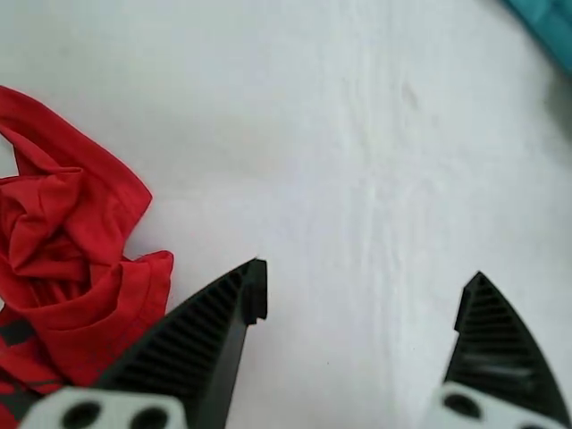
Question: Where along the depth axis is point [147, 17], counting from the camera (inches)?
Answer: 8.5 in.

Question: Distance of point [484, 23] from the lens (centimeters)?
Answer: 19.3 cm.

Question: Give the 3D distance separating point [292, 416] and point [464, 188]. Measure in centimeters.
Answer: 16.8 cm.

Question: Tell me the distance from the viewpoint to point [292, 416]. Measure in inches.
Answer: 9.8 in.

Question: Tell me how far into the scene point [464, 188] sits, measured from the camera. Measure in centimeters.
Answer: 20.8 cm.

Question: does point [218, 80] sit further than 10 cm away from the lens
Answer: Yes.

